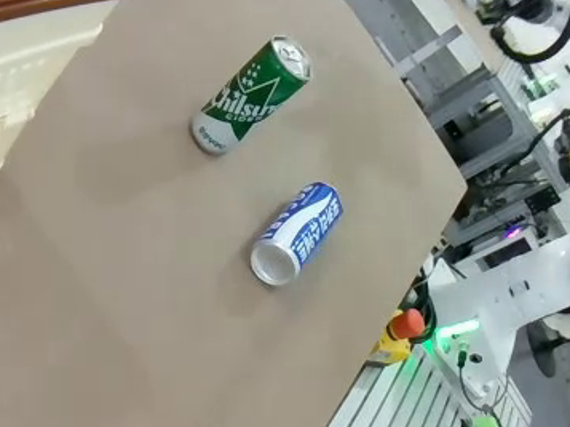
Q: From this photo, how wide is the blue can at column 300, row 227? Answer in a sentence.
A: From the image, the width of the blue can at column 300, row 227 is estimated at 5 cm.
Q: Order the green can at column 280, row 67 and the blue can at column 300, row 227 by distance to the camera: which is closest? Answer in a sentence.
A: Depth-wise, of the green can at column 280, row 67 and the blue can at column 300, row 227, the nearer is the green can.
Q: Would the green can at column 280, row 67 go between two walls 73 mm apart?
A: Yes.
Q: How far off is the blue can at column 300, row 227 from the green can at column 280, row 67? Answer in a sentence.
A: The distance separating the green can at column 280, row 67 and the blue can at column 300, row 227 is roughly 15 cm.
